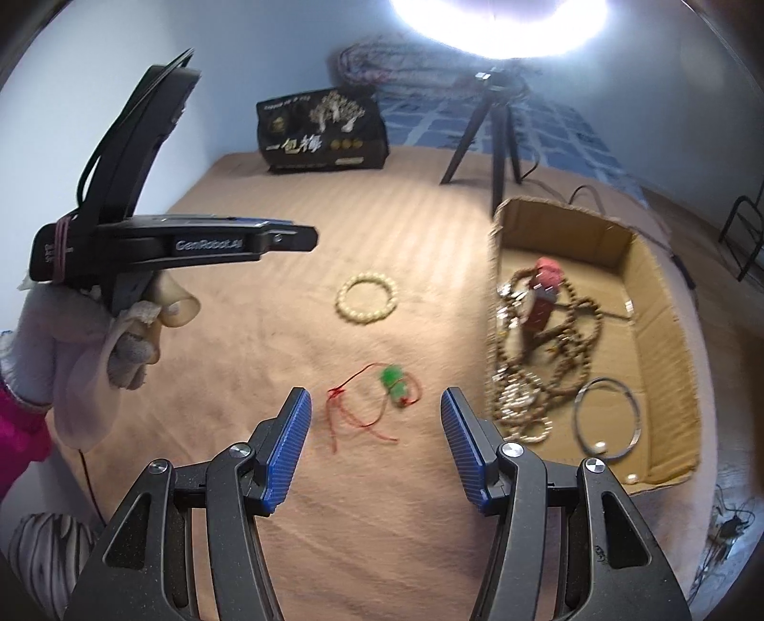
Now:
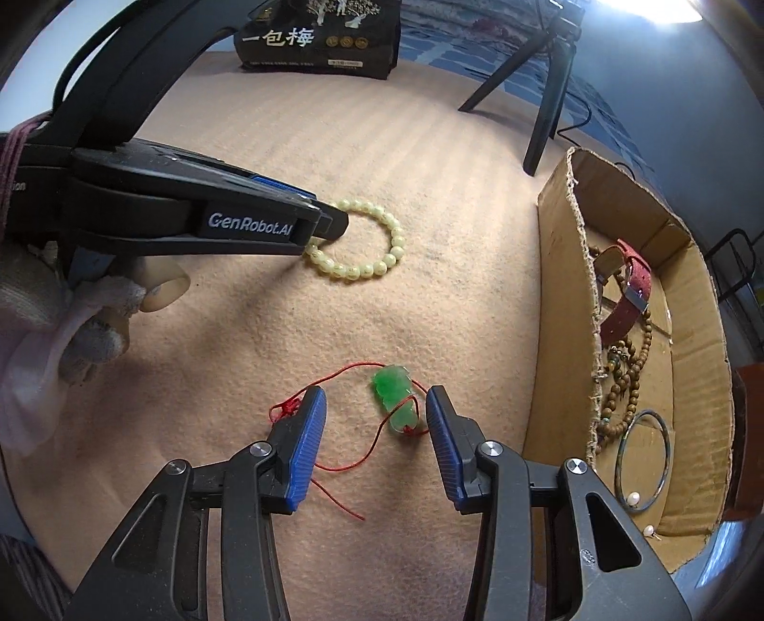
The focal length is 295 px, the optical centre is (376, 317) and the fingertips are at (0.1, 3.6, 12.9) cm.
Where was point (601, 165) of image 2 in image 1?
[531, 206]
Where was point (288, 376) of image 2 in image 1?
[333, 378]
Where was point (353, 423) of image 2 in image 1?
[371, 400]
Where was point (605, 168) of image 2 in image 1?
[536, 206]
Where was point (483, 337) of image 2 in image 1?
[451, 343]
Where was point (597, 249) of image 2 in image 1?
[528, 269]
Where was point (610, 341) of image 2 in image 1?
[538, 329]
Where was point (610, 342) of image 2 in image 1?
[538, 330]
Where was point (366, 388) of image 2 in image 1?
[378, 379]
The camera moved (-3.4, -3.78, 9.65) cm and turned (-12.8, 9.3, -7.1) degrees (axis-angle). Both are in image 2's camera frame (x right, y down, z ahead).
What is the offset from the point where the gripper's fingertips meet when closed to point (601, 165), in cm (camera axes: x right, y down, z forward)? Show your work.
Match in image 1: (531, 206)
Lens distortion: too large to triangulate
Estimated depth ≈ 15.1 cm
Right of the camera ≈ 17.1 cm
Down from the camera ≈ -11.5 cm
Offset = (right, down, depth) − fingertips = (17.1, -11.5, 15.1) − (0.1, 3.6, 12.9) = (17.0, -15.1, 2.2) cm
Between the fingers? no
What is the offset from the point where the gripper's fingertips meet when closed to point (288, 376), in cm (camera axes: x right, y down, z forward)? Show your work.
Match in image 1: (333, 378)
Lens distortion: small
Without the rotation = (333, 378) rotated by (12.8, -9.3, 7.1) degrees = (280, 303)
Parallax in y = 303 − 376 = -73 px
Pixels from centre = 303 − 317 = -14 px
Depth = (focal length × move down − pixels from centre × move ahead) ÷ parallax = (295 × (-3.78) − (-14) × 9.65) ÷ (-73) = (-1115.1 − (-135.1)) ÷ (-73) = -980 ÷ (-73) = 13.4 cm
Right of the camera ≈ -4.2 cm
Down from the camera ≈ 2.8 cm
Offset = (right, down, depth) − fingertips = (-4.2, 2.8, 13.4) − (0.1, 3.6, 12.9) = (-4.3, -0.8, 0.5) cm
Between the fingers? maybe
